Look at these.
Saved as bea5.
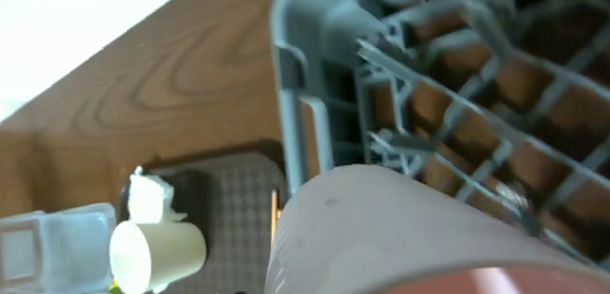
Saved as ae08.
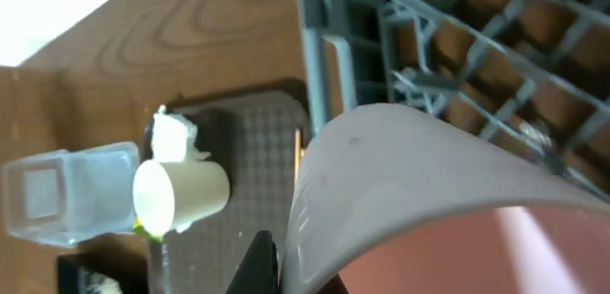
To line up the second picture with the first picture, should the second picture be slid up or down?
down
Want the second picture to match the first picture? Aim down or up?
up
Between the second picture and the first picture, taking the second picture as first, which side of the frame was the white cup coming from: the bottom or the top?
the top
